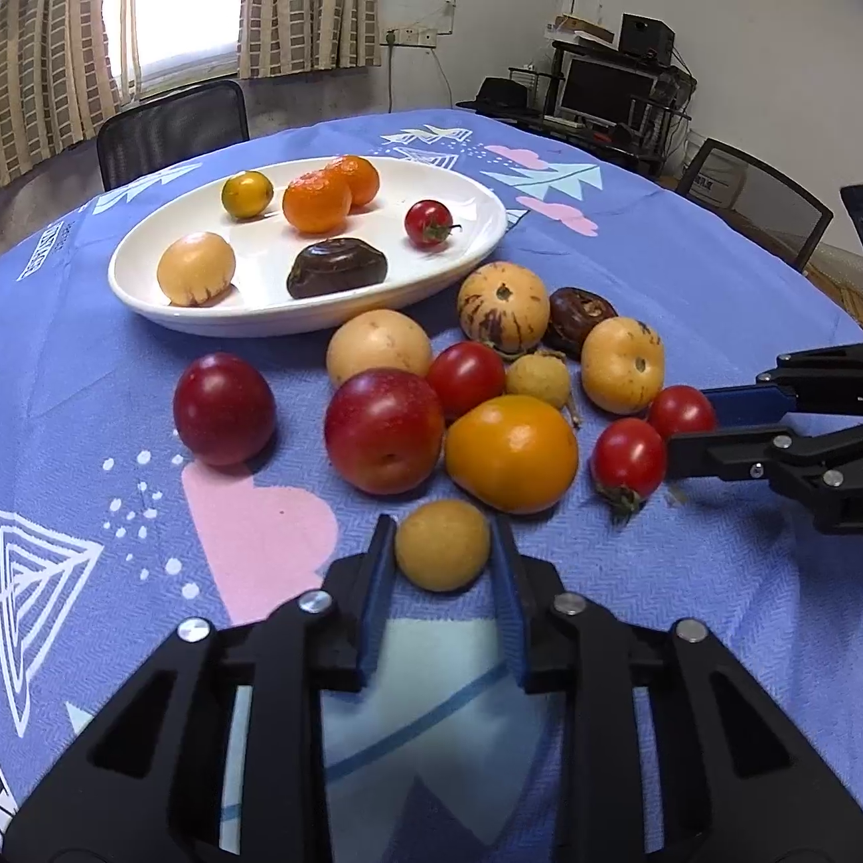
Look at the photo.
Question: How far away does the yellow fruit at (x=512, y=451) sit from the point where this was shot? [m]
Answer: About 0.115 m

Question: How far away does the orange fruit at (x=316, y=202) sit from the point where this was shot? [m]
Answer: About 0.223 m

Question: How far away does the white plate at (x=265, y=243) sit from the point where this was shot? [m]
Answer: About 0.238 m

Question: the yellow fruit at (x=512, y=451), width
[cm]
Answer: About 4.0 cm

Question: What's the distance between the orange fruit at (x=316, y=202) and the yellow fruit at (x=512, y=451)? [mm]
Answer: About 207 mm

